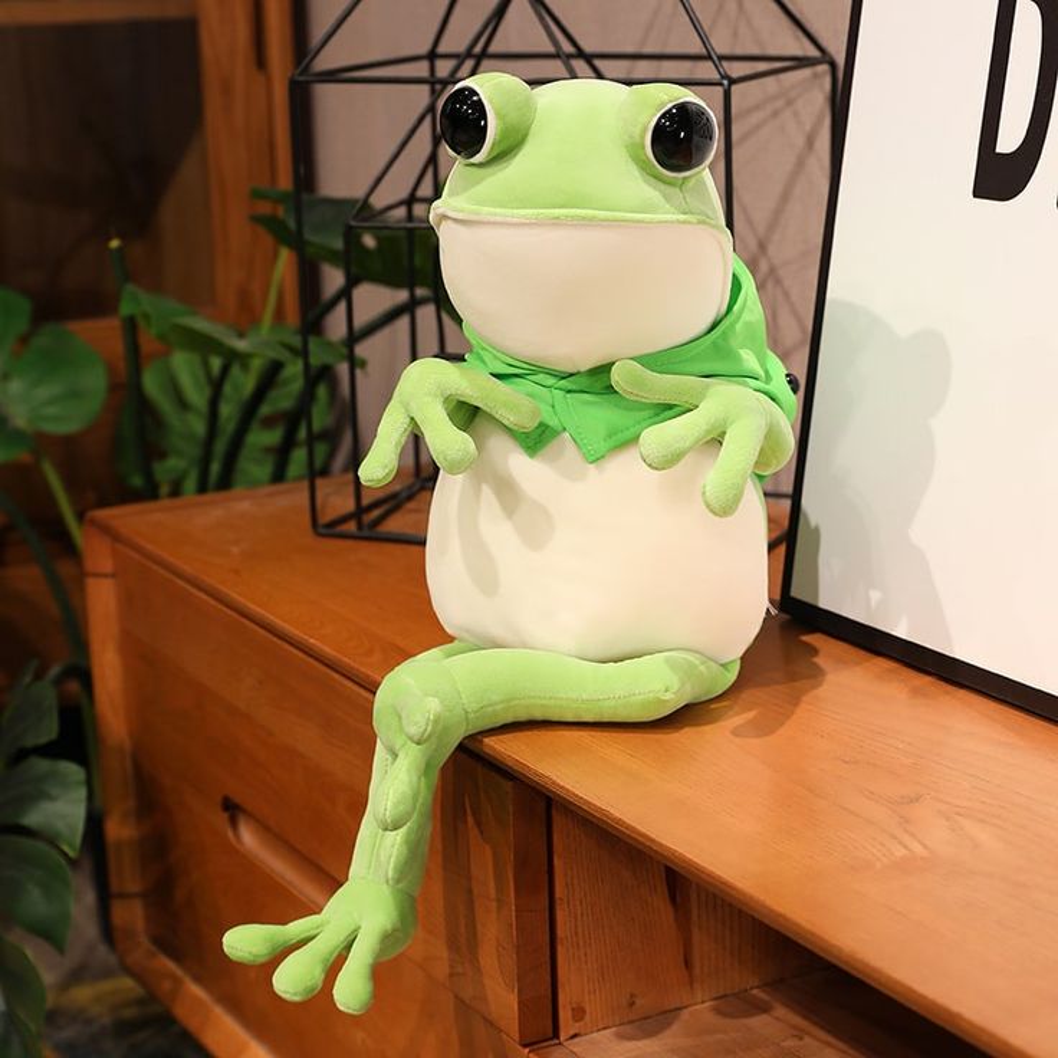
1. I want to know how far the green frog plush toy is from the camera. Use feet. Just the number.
4.5
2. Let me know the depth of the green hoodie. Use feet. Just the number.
4.5
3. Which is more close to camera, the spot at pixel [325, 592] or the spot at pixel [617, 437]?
spot at pixel [617, 437]
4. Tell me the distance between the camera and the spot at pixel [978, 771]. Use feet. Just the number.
4.4
